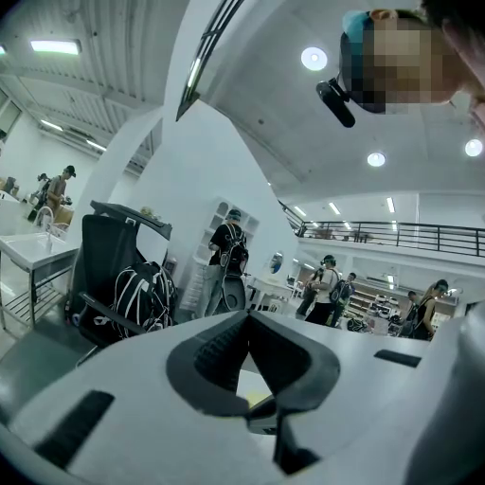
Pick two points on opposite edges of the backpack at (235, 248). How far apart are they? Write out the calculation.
Real size ≈ 47.6 cm
Opposite edges: (231, 273), (238, 234)
Apparent size = √((238 - 231)² + (273 - 234)²) = 40 px
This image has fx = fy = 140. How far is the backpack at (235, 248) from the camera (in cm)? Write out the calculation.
Depth = focal length × real size / apparent size = 140 × 47.6 / 40 = 166.6 cm
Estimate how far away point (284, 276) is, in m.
3.692
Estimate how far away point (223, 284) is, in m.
1.560
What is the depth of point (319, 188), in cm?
588.4
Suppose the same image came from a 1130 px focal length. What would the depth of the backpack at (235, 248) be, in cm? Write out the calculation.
Depth = focal length × real size / apparent size = 1130 × 47.6 / 40 = 1344.7 cm
